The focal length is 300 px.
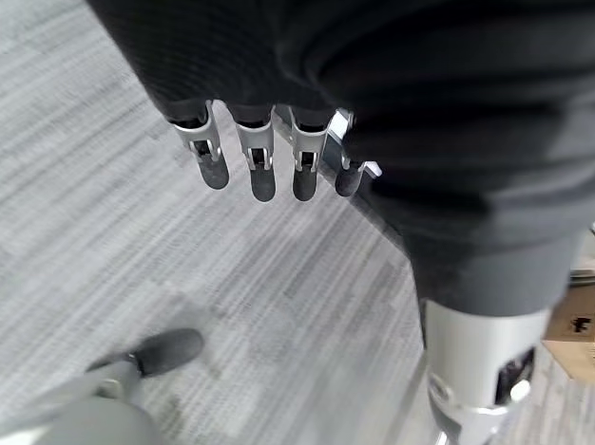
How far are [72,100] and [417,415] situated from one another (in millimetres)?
951

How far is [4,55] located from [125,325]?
20.16 inches

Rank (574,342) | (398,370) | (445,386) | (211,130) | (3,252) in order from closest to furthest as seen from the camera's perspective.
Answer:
(445,386)
(211,130)
(3,252)
(398,370)
(574,342)

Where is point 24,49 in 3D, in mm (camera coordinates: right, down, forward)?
(-482, -305, 543)

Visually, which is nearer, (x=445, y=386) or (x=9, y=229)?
(x=445, y=386)

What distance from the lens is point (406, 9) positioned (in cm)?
5.0

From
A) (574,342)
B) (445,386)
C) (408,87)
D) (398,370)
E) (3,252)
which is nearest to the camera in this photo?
(408,87)

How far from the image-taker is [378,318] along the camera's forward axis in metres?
0.675

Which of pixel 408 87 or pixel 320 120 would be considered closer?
pixel 408 87

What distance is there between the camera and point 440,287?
0.069m

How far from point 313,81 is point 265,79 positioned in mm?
15

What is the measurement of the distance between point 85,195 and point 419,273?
0.602 metres

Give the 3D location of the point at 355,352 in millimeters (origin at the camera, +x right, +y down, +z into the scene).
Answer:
(125, 284, 633)

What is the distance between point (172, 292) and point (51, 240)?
20.4cm

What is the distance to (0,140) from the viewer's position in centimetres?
49.5

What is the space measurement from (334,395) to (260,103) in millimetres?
644

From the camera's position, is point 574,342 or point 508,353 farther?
point 574,342

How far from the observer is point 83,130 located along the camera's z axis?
54.8 centimetres

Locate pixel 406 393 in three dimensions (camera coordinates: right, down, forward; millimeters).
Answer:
(248, 390, 656)

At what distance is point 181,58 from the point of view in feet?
0.242

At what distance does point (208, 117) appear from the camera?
125 mm

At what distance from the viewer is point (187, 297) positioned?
54.5 centimetres

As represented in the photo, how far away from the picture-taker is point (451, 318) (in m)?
0.071
